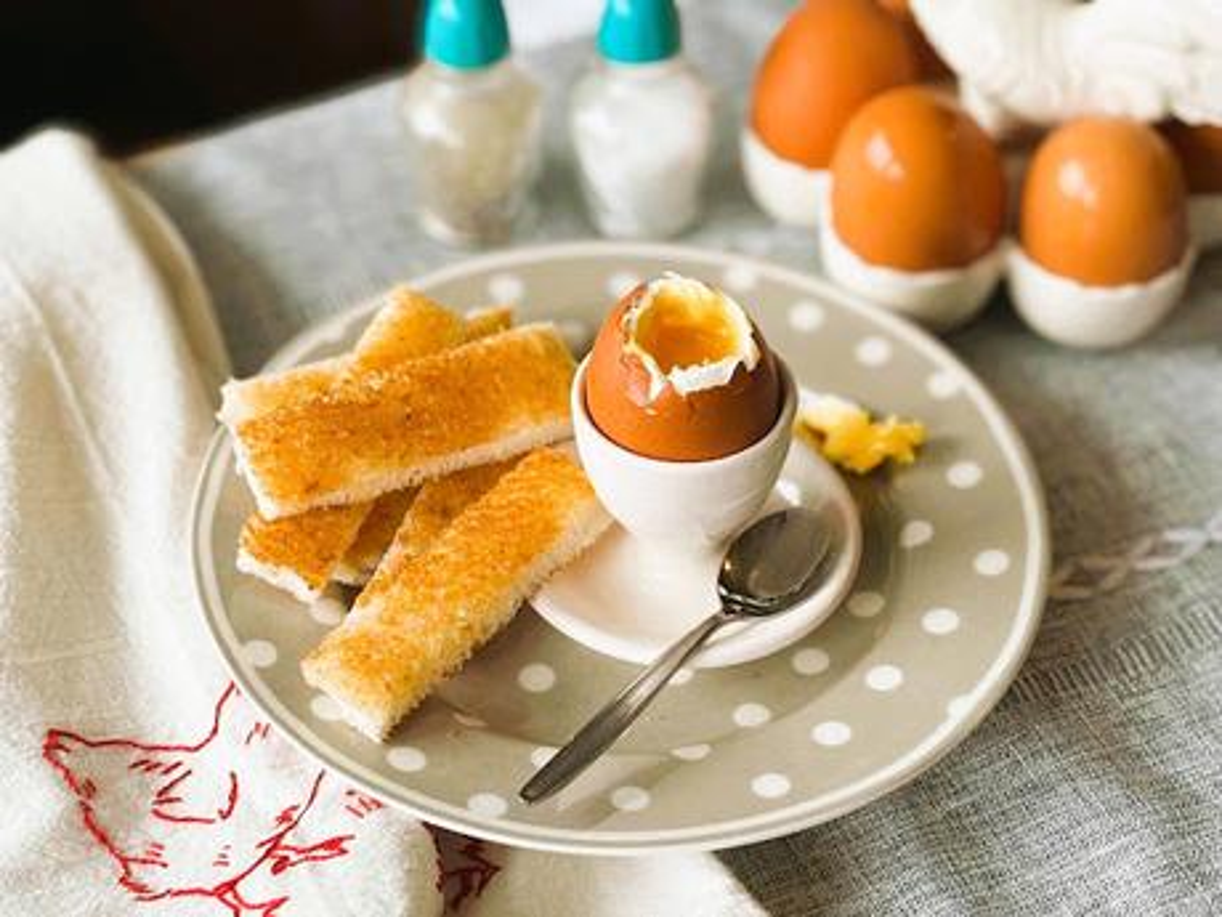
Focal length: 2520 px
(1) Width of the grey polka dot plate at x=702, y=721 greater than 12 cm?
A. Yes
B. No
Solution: A
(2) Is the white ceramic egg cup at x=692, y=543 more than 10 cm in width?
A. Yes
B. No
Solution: B
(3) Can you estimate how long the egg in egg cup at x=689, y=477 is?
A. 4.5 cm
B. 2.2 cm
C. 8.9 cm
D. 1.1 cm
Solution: C
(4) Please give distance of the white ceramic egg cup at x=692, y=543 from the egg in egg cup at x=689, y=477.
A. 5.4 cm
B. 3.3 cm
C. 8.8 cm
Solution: B
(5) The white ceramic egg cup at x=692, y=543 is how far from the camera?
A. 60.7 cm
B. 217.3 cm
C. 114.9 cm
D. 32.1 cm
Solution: A
